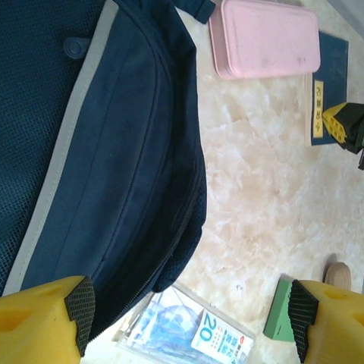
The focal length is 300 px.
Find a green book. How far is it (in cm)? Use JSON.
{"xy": [278, 311], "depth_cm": 46.7}
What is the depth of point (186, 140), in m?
0.254
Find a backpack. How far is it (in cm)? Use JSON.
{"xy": [89, 152], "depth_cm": 20.9}
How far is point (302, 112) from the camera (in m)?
0.489
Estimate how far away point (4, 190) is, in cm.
18.1
